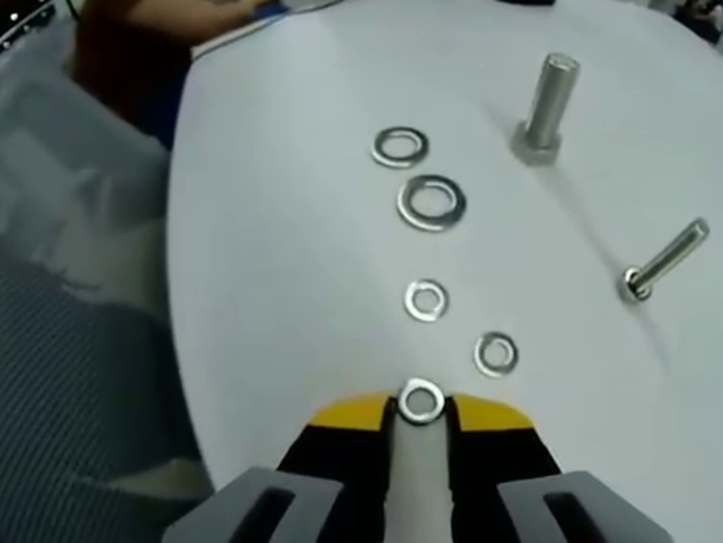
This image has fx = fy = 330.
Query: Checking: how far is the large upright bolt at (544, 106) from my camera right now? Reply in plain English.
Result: It's roughly 14.1 cm from the lens.
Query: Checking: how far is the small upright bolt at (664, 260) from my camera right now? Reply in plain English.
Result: It's roughly 9.7 cm from the lens.
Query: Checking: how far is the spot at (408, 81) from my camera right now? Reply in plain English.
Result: It's roughly 22.3 cm from the lens.
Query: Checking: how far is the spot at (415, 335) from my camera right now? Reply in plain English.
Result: It's roughly 13.7 cm from the lens.
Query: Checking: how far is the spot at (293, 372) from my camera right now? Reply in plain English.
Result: It's roughly 13.7 cm from the lens.
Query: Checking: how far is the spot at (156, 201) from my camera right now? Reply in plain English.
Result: It's roughly 21.3 cm from the lens.
